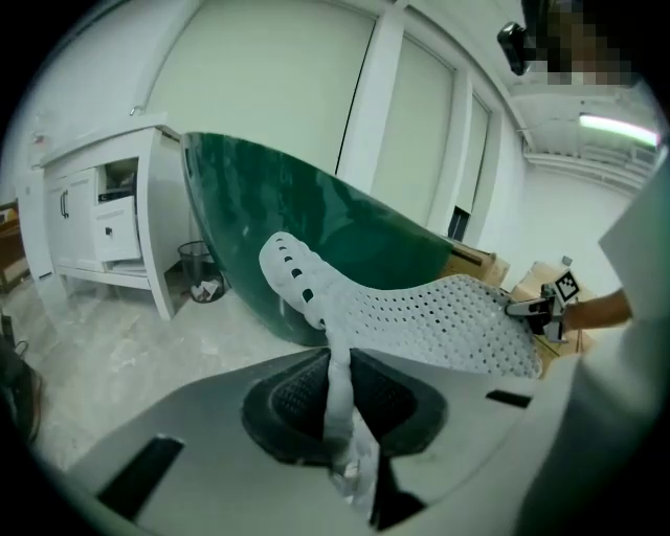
Relative to the camera, point column 432, row 215 sits at a depth of 54in.
As far as I can tell, point column 199, row 260 is 27in from the camera.
The scene depth at point column 459, row 174 is 44in.
